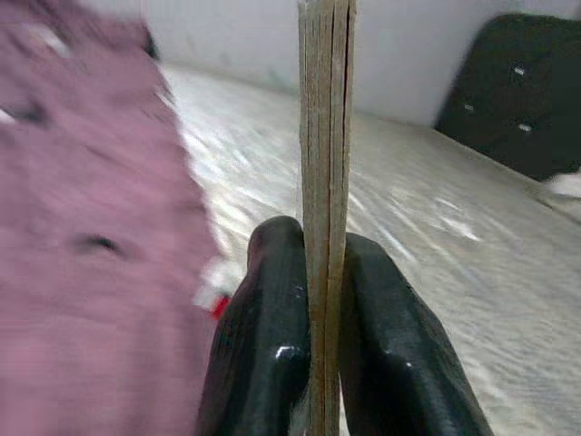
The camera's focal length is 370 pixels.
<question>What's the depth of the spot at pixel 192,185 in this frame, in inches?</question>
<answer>16.5 in</answer>
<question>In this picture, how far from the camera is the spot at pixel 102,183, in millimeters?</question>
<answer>360 mm</answer>
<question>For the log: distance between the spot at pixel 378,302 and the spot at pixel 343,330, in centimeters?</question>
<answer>1.3 cm</answer>
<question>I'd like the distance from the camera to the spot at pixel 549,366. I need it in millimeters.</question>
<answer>352 mm</answer>
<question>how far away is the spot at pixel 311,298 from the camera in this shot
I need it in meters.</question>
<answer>0.077 m</answer>
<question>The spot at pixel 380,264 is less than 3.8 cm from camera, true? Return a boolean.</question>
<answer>false</answer>
